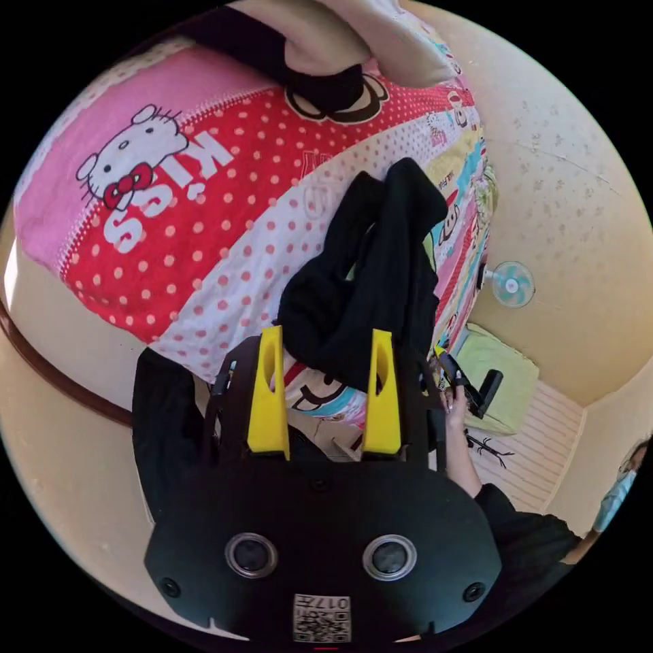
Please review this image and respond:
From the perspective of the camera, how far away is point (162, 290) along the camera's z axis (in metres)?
0.118

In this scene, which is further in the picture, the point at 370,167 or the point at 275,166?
the point at 370,167

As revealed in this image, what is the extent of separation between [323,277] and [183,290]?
147mm

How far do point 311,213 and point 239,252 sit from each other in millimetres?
91

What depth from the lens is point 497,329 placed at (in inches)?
77.58

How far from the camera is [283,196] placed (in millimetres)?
158

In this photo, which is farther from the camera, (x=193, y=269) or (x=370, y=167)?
(x=370, y=167)

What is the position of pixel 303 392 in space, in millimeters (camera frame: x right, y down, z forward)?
(-44, 96, 297)

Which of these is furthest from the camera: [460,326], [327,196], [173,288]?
[460,326]

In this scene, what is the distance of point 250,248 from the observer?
15.8cm

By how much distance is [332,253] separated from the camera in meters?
0.219

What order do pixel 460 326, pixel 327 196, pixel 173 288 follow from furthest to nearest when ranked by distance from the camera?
pixel 460 326
pixel 327 196
pixel 173 288

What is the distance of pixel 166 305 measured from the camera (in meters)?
0.127

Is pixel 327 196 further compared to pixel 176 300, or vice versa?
pixel 327 196

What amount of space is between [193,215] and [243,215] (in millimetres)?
44

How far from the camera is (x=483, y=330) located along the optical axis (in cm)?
210.7

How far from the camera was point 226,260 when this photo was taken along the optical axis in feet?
0.479

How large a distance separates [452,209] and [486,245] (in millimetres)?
1324

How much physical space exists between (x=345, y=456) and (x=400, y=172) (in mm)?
2713

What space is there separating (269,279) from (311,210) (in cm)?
9.1

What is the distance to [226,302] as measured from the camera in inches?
6.39

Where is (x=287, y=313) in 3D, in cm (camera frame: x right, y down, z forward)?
(-4.7, -2.1, 20.2)

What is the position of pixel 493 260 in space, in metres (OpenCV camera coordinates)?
(1.591, -0.709, 1.385)
